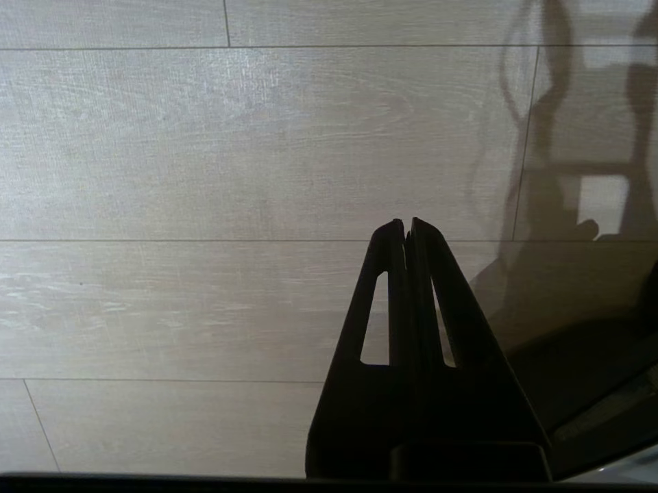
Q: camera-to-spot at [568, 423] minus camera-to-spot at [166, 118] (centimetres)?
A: -12.9 cm
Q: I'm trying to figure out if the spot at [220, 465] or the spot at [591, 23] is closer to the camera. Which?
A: the spot at [591, 23]
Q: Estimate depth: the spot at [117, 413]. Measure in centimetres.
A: 63.8 cm
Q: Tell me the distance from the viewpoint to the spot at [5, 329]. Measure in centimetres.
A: 59.9 cm
